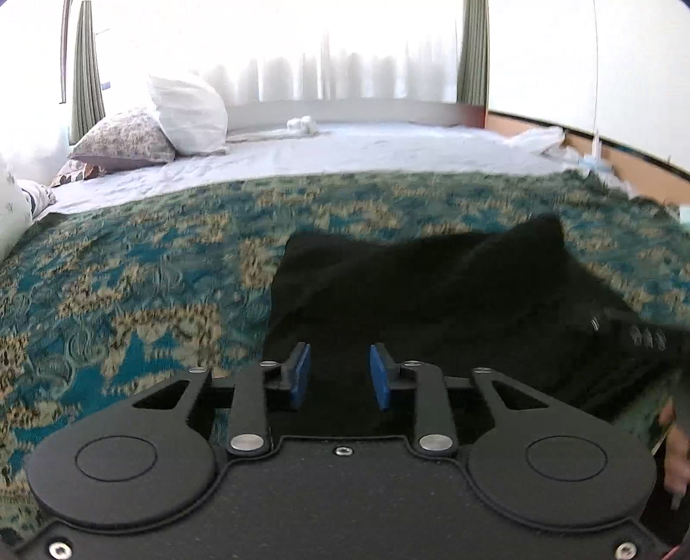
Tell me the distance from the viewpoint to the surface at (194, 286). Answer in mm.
289 millimeters
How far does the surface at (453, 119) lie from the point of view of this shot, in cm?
165.3 centimeters
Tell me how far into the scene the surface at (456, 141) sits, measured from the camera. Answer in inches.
42.0 inches
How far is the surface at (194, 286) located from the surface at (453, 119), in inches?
71.2 inches
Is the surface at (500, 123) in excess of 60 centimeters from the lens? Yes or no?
yes
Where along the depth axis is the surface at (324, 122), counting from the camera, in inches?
60.9 inches
